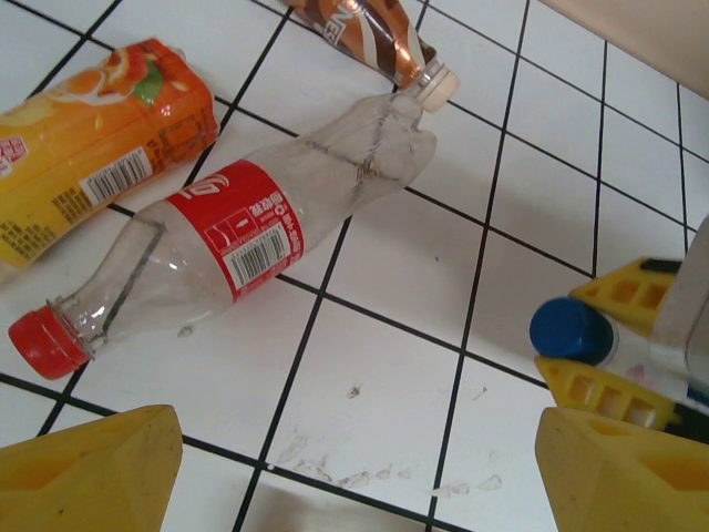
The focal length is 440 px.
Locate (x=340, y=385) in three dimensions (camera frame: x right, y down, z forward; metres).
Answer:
(-0.007, 0.067, 0.251)

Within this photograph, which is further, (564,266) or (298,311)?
(564,266)

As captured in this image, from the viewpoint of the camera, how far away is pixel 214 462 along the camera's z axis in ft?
0.714

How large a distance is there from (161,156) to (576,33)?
0.452 metres

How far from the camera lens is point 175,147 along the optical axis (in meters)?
0.228

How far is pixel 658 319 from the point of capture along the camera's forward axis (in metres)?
0.101

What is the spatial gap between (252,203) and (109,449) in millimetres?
147

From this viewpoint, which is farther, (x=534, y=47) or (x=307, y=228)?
(x=534, y=47)

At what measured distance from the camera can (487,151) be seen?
1.166 feet

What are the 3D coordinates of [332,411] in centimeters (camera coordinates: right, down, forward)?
(-1.1, 8.0, 24.5)

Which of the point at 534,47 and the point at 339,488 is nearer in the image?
the point at 339,488

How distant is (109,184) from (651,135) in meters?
0.486

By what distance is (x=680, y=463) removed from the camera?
7.0 cm

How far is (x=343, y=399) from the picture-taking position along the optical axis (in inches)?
9.82

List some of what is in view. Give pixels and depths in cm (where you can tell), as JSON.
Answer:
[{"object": "clear red-labelled bottle", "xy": [223, 237]}, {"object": "orange juice bottle", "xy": [90, 155], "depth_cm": 19.8}, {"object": "blue-capped bottle", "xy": [571, 330], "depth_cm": 18.8}]

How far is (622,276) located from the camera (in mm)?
181

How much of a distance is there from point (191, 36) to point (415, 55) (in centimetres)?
16.0

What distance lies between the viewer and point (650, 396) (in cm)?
15.3
